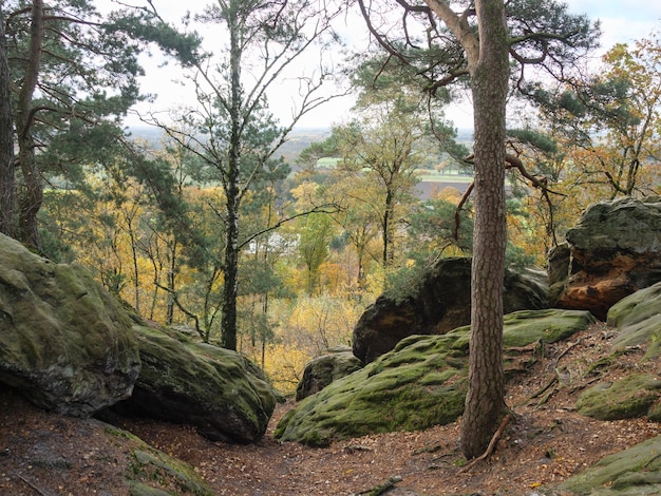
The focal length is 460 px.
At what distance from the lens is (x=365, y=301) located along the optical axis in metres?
26.1

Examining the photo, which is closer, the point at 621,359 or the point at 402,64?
the point at 621,359

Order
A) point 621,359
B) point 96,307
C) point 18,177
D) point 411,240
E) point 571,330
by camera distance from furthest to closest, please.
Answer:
1. point 411,240
2. point 18,177
3. point 571,330
4. point 621,359
5. point 96,307

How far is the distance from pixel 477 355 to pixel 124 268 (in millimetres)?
25806

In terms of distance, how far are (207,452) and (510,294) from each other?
837 centimetres

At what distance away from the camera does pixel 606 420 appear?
5.32 m

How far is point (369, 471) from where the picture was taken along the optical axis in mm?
6918

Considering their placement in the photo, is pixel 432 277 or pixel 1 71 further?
pixel 432 277

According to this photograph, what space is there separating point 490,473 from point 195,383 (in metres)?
4.32

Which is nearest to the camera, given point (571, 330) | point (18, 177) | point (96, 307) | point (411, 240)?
point (96, 307)

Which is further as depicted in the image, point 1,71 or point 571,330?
point 571,330

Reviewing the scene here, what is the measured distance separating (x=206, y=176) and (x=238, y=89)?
196 inches

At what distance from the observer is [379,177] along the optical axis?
22391 millimetres

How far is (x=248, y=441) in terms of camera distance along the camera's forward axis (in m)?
8.03

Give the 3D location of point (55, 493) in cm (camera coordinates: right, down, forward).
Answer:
(-222, 198, 372)

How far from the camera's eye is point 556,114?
849 cm

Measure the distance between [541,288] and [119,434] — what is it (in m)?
10.3

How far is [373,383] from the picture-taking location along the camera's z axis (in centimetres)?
955

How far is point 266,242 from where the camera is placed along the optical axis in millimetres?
27844

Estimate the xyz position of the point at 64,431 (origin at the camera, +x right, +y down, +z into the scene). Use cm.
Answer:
(-258, 178, 448)

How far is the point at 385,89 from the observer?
10.6 meters

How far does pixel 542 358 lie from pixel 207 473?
5.78m

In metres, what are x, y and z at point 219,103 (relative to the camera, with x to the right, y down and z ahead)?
(-3.11, -4.03, 12.90)
